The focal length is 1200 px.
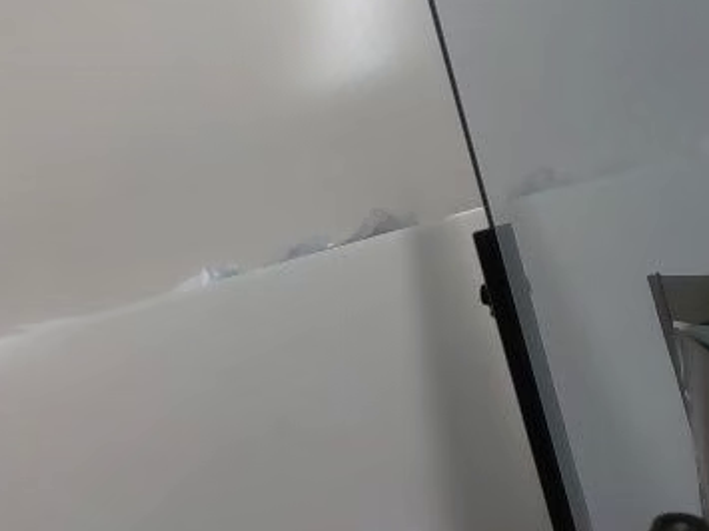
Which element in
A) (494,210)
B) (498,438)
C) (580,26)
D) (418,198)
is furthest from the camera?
(418,198)

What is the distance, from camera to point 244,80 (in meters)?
1.371

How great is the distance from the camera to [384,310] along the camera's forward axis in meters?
1.123

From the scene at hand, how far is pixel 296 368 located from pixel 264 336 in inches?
1.72

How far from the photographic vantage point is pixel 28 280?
135.8cm

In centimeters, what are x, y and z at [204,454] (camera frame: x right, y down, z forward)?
(-13.8, 17.5, 113.8)

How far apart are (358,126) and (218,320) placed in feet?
1.000

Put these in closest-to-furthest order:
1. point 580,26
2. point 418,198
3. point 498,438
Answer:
point 580,26 < point 498,438 < point 418,198

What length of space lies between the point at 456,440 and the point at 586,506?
20.1 cm

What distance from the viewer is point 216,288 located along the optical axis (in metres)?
1.167

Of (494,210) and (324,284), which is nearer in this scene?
(494,210)

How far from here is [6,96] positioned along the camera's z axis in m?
1.407

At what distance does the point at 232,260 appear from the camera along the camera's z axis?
1.328 meters

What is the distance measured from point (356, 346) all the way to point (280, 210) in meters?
0.263

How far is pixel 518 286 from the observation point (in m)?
0.889

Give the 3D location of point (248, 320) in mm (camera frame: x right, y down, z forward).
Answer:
(-99, 52, 1150)

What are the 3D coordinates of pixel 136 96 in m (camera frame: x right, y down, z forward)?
(-0.241, -0.188, 1.385)

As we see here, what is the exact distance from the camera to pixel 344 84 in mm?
1353

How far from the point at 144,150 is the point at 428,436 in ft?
1.615

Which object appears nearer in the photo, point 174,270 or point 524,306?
point 524,306

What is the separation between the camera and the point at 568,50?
21.25 inches

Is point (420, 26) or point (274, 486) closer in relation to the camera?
point (274, 486)

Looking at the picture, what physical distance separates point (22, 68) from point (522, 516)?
30.03 inches
